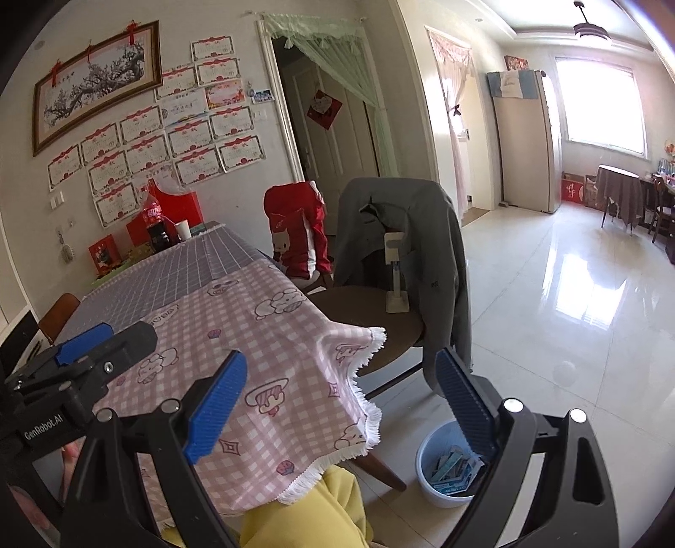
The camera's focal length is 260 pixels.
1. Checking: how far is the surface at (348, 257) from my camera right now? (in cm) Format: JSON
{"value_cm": 97.9}
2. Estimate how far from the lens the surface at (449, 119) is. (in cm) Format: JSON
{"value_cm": 174.6}
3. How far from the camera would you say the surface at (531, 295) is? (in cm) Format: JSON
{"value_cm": 126.5}
